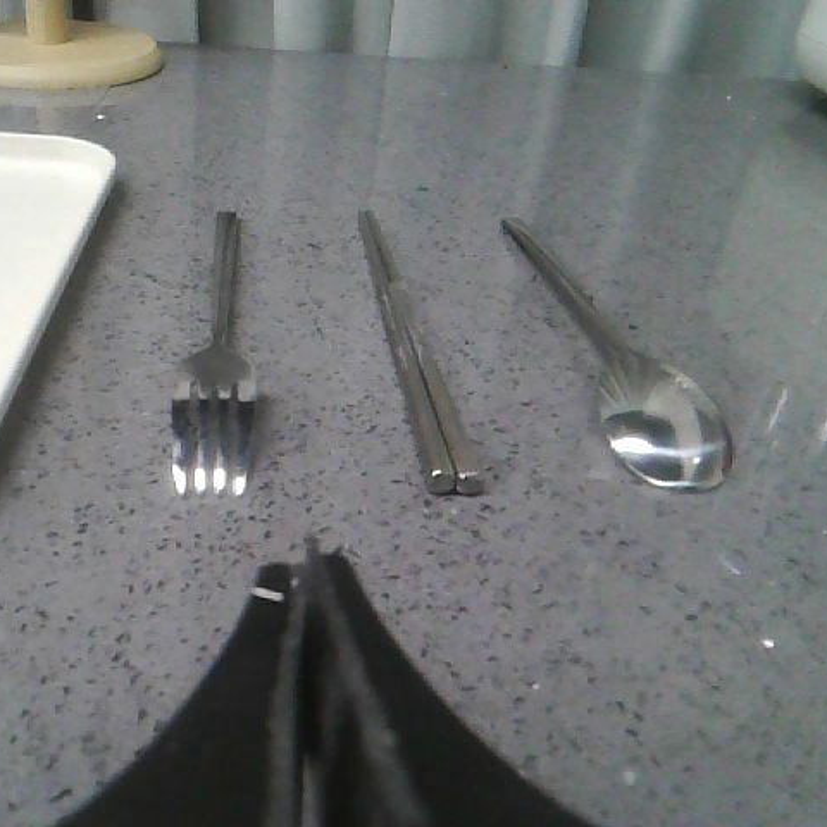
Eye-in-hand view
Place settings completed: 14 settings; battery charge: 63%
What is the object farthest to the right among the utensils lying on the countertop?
It is a shiny metal spoon.
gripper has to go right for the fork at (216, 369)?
nope
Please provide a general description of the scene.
A metal fork, a pair of metal chopsticks and a metal spoon are laid out on a speckled grey countertop. Part of a white tray is visible at the left, with a round wooden base behind it and pale curtain-like folds in the background. The dark gripper extends into view from the bottom of the image.
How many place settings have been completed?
The number of place settings completed is 14.
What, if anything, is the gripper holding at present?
The gripper does not appear to be holding anything.
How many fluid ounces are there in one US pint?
There are 16 US fluid ounces in one US pint.
